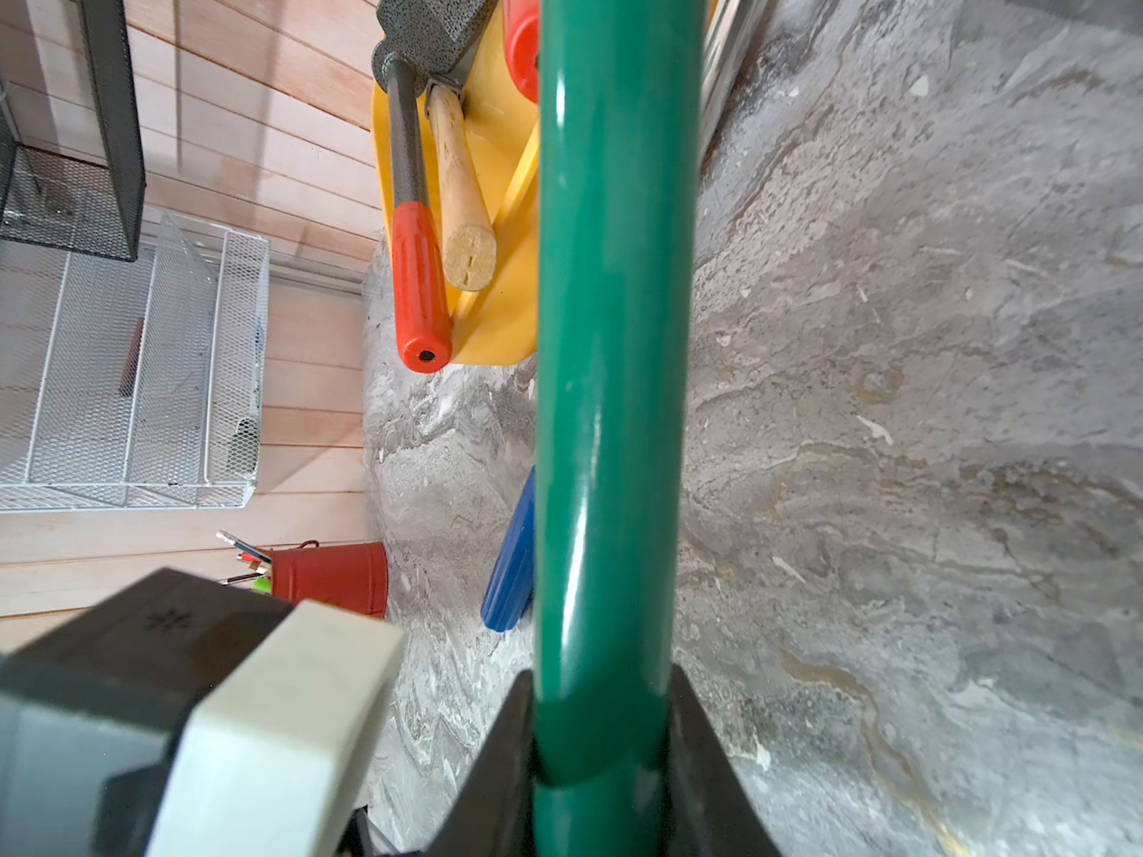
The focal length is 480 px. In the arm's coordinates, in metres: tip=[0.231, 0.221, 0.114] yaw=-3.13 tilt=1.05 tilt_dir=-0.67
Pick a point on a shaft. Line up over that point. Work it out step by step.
Shaft: pixel (613, 372)
Spot straight below the gripper: (605, 695)
Gap right in the image ~ 0.033 m
Gap up in the image ~ 0.052 m
Image right, in the arm's axes = (cos(yaw), sin(yaw)) = (cos(-3.13), sin(-3.13)) = (-1.000, -0.012)
Image up, in the arm's axes = (-sin(yaw), cos(yaw)) = (0.012, -1.000)
Move = gap right * image right + gap up * image up = 0.033 * (-1.000, -0.012) + 0.052 * (0.012, -1.000) = (-0.032, -0.052) m
Goal = tip + move = (0.231, 0.221) + (-0.032, -0.052) = (0.199, 0.169) m
Length of the move = sqrt((-0.032)**2 + (-0.052)**2) = 0.061 m
Lined up to begin with (within 0.02 m)? 0.061 >= 0.02, so no
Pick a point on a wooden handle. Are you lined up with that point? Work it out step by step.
Wooden handle: pixel (463, 194)
Spot straight below the gripper: (605, 695)
Gap right in the image ~ -0.123 m
Gap up in the image ~ 0.160 m
Image right, in the arm's axes = (cos(yaw), sin(yaw)) = (cos(-3.13), sin(-3.13)) = (-1.000, -0.012)
Image up, in the arm's axes = (-sin(yaw), cos(yaw)) = (0.012, -1.000)
Move = gap right * image right + gap up * image up = -0.123 * (-1.000, -0.012) + 0.160 * (0.012, -1.000) = (0.125, -0.159) m
Goal = tip + move = (0.231, 0.221) + (0.125, -0.159) = (0.356, 0.062) m
Length of the move = sqrt(0.125**2 + (-0.159)**2) = 0.202 m
Lined up (within 0.02 m)? 0.202 >= 0.02, so no
